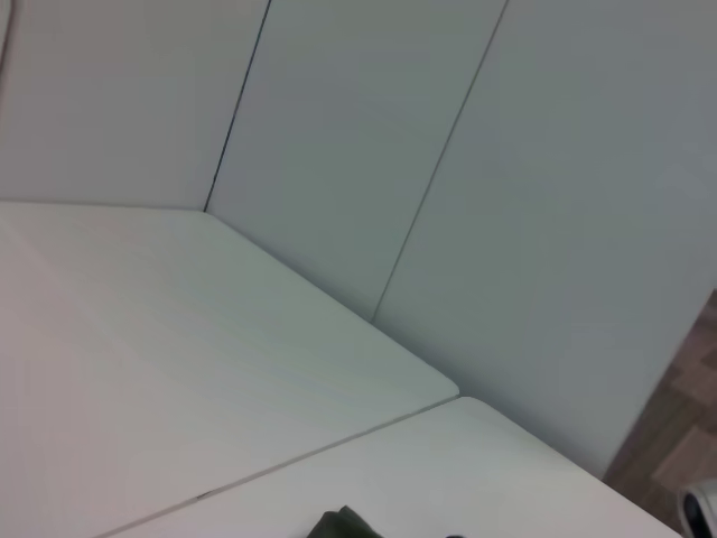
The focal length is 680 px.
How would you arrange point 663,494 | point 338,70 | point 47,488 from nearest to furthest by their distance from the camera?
point 47,488, point 338,70, point 663,494

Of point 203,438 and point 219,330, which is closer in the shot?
point 203,438

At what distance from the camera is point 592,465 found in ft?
2.895

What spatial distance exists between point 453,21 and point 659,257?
1.363ft

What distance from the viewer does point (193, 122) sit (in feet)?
3.715

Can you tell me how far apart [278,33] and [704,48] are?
0.634m

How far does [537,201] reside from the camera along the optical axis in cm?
89.4

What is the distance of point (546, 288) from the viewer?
2.940 ft

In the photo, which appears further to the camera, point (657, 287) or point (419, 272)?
point (419, 272)

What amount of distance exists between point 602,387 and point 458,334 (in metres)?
0.203

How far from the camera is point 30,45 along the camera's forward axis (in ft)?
2.922

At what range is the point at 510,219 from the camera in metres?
0.917

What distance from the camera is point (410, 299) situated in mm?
1014

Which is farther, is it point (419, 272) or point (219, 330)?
point (419, 272)

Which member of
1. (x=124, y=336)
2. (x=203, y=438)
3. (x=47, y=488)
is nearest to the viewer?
(x=47, y=488)

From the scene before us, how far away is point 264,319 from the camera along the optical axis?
2.988ft

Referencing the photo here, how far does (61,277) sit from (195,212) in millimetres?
429

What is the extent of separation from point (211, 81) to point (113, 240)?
1.050ft

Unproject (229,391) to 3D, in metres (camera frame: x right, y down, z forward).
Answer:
(-0.128, 0.124, 0.717)

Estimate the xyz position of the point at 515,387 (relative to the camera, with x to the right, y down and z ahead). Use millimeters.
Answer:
(224, 155, 931)

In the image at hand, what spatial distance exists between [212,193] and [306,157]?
8.84 inches

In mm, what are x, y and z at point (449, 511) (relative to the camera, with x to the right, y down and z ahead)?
(95, 230, 664)

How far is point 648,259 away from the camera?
0.823 metres
